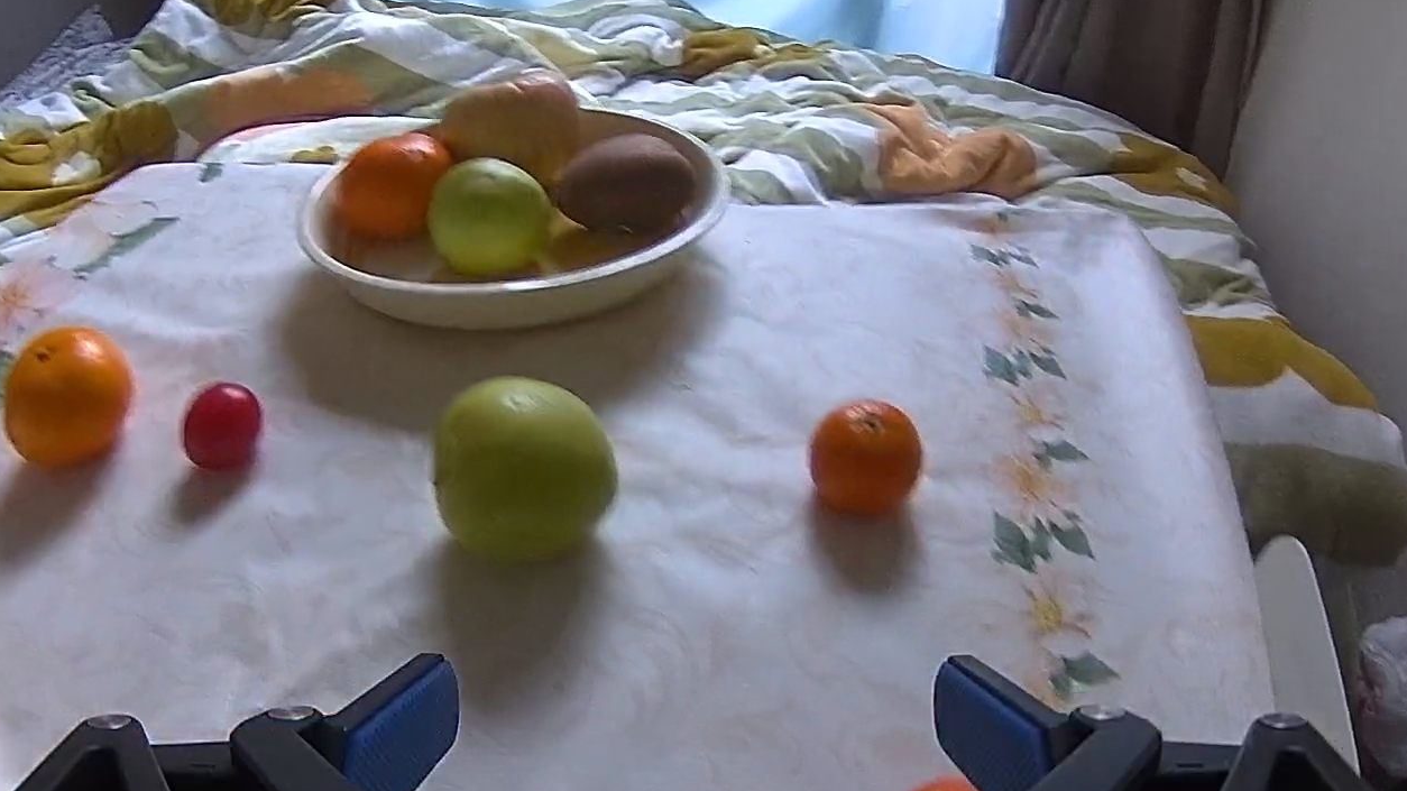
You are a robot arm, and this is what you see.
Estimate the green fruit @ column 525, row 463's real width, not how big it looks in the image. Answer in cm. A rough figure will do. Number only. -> 5
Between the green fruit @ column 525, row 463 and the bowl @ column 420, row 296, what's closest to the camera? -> green fruit
